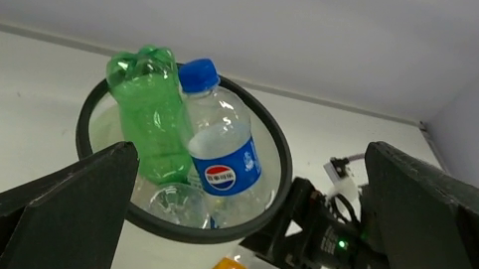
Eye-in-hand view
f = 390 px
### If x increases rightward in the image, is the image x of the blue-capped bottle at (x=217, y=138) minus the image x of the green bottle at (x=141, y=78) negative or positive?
positive

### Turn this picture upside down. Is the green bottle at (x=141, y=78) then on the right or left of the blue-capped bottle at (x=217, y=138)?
right

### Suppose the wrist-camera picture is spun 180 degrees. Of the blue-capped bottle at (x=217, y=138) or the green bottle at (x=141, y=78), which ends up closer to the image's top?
the blue-capped bottle

